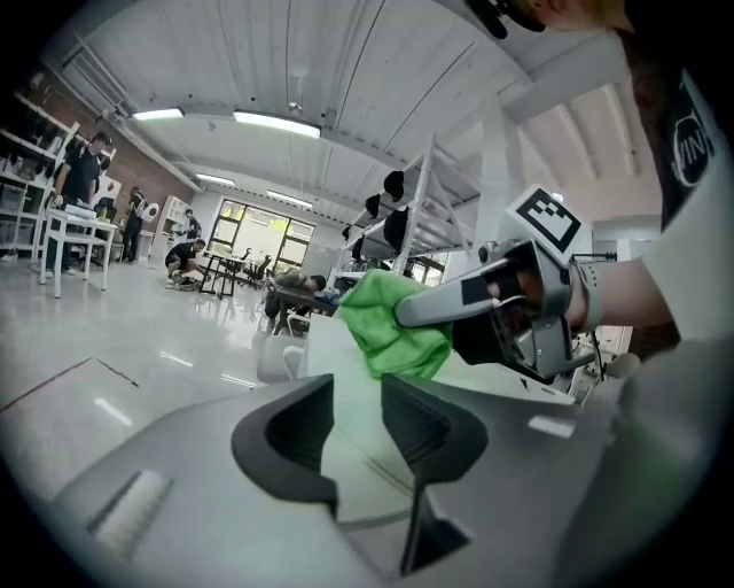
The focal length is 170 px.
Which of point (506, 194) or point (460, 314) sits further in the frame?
point (506, 194)

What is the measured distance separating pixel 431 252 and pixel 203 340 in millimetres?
2426

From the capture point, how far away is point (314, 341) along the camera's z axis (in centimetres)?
35.9

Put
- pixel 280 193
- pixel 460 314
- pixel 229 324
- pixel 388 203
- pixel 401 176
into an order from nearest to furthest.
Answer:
1. pixel 460 314
2. pixel 401 176
3. pixel 388 203
4. pixel 229 324
5. pixel 280 193

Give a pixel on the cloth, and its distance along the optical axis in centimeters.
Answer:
(390,333), 15.6 centimeters

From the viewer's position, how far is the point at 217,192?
378.5 cm

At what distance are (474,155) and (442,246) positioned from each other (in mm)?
1477

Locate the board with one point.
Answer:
[364, 455]

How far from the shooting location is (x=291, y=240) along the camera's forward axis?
4396mm

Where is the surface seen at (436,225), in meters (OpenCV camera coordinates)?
(0.483, -0.430, 1.039)

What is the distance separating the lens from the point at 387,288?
162mm

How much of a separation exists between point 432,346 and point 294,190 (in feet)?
15.46

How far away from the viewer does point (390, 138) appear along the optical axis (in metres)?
1.84

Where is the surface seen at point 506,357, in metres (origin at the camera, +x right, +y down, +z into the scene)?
(0.136, 0.063, 0.130)

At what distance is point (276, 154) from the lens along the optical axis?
257.2cm

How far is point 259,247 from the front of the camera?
4256 mm

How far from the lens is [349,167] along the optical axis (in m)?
2.70

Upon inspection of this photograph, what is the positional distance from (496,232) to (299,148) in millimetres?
3206

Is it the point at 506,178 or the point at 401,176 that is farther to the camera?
the point at 401,176
